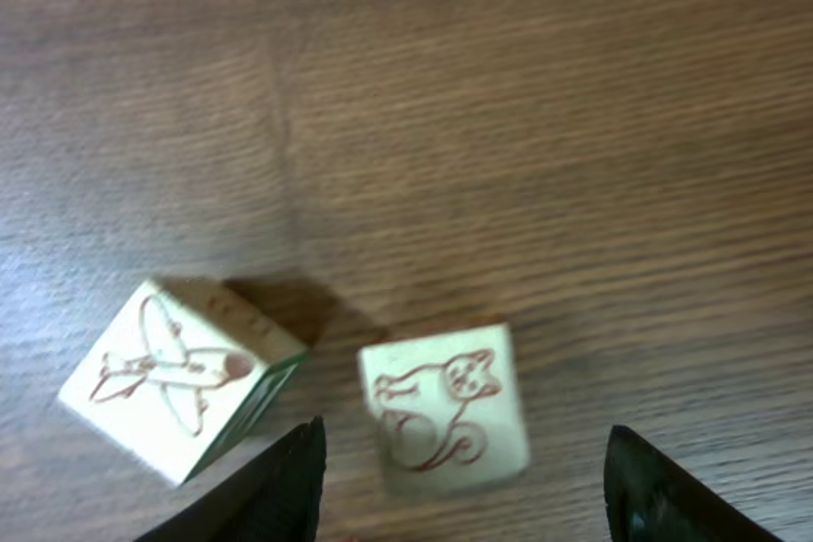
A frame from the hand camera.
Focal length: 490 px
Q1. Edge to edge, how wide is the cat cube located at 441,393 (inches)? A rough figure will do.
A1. 1in

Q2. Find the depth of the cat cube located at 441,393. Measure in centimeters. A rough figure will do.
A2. 10cm

